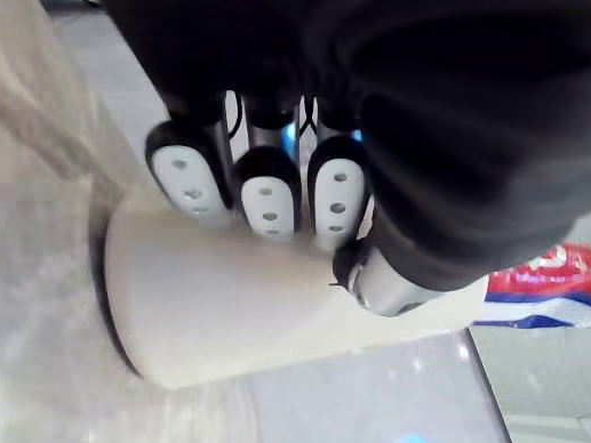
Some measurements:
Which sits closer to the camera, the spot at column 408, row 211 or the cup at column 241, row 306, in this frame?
spot at column 408, row 211

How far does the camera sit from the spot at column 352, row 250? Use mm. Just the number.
120

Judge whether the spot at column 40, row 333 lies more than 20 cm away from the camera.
no

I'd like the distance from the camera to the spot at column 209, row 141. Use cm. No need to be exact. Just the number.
10

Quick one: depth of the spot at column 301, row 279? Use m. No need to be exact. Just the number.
0.13

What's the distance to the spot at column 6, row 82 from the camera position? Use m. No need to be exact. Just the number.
0.11

